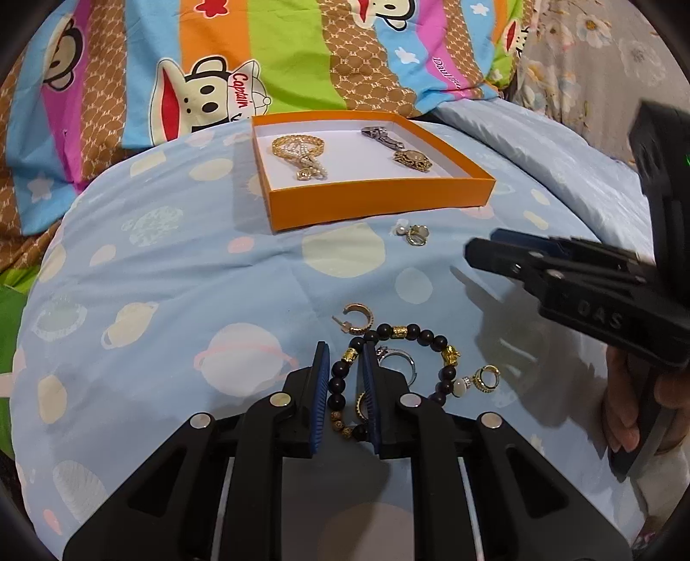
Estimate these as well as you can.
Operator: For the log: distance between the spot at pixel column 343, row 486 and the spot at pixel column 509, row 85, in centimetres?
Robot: about 128.0 centimetres
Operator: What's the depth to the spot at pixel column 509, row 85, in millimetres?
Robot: about 709 millimetres
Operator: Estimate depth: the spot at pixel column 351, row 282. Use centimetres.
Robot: about 15.6 centimetres
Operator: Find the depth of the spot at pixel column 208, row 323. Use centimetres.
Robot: about 12.8 centimetres
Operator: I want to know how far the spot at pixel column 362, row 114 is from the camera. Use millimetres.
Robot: about 316 millimetres
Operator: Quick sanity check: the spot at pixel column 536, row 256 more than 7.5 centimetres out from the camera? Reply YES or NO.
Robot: YES
